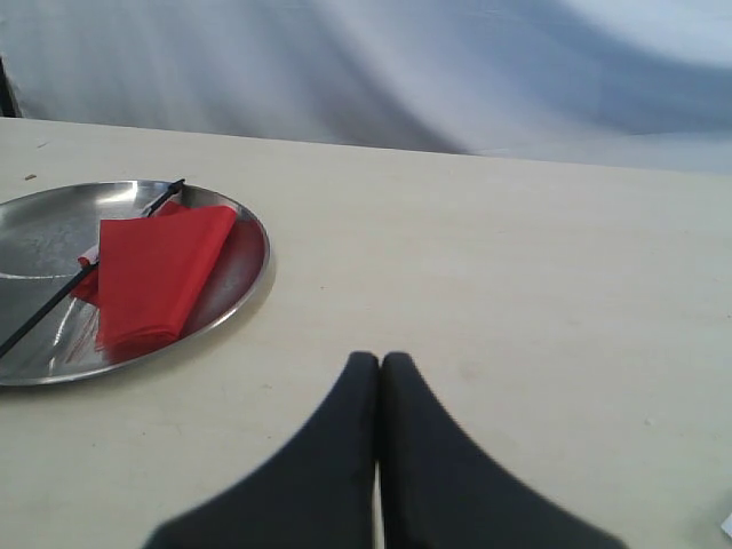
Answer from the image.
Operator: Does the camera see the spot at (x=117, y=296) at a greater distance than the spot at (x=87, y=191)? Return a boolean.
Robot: False
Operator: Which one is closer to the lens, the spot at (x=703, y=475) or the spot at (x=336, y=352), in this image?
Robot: spot at (x=703, y=475)
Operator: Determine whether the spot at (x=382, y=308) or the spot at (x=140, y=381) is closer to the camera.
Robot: spot at (x=140, y=381)
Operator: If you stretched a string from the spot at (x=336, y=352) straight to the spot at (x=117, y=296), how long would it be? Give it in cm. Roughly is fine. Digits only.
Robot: 15
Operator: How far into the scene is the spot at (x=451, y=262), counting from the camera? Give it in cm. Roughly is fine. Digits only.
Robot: 45
